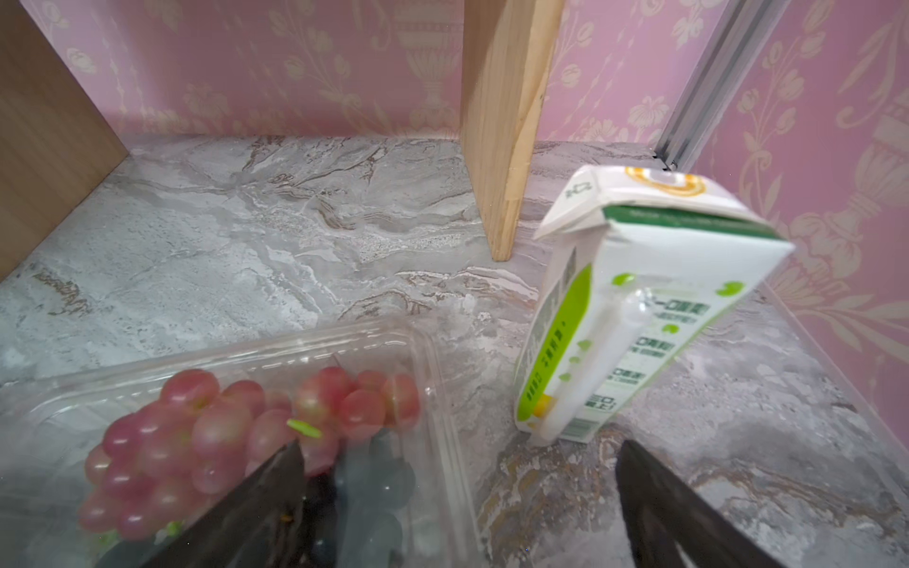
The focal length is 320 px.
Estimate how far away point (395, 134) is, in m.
0.412
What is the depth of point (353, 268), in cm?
25.9
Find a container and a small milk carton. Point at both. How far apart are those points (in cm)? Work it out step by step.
Container: at (437, 517), depth ≈ 15.6 cm
Small milk carton: at (661, 253), depth ≈ 7.9 cm
Offset across the image ≈ 13.0 cm
Depth offset = 15.6 − 7.9 = 7.7 cm
Straight-line distance = √(offset across the image² + depth offset²) = √(13.0² + 7.7²) = 15.1 cm
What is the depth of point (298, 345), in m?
0.214
